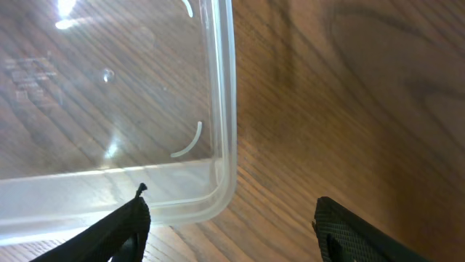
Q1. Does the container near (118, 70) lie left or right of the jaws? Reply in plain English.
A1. With the gripper as reference, the container near (118, 70) sits to the left.

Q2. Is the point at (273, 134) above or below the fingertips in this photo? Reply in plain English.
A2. The point at (273, 134) appears above the fingertips in the photo.

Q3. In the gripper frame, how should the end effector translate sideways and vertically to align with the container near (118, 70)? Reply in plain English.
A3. Aligning the claw with the container near (118, 70) in the tool frame takes 9.6 centimeters left and 3.4 centimeters up.

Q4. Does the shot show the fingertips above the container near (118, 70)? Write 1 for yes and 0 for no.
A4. 0.

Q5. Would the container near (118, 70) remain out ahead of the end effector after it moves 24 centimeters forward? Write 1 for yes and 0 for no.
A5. 0

